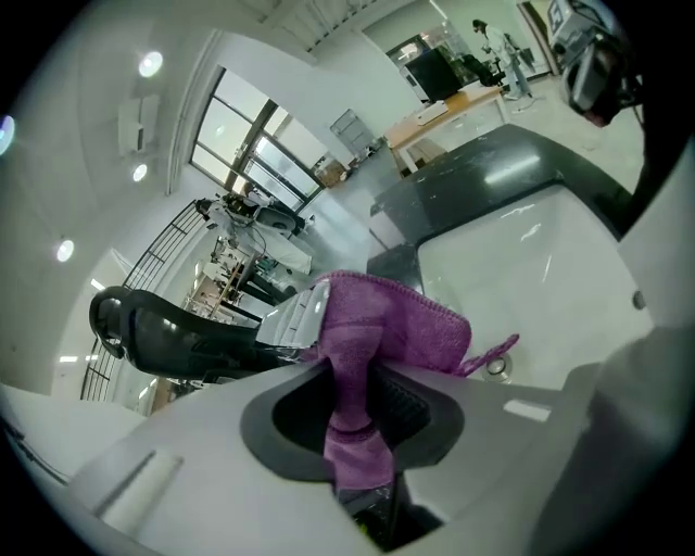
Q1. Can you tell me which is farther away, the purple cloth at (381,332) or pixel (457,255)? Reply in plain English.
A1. Depth comparison of the purple cloth at (381,332) and pixel (457,255): the farther is pixel (457,255).

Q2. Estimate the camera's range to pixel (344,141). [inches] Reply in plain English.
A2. The camera is separated from pixel (344,141) by 121.5in.

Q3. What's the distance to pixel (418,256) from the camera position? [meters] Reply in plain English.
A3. The distance between the lens and pixel (418,256) is 0.293m.

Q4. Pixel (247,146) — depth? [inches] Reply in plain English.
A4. Looking through the camera, pixel (247,146) is about 134.3in away.

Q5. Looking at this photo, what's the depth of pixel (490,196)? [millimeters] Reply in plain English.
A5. From where the picture was taken, pixel (490,196) is about 220mm away.

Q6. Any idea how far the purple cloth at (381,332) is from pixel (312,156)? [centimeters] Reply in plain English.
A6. The distance separating the purple cloth at (381,332) and pixel (312,156) is roughly 496.5cm.

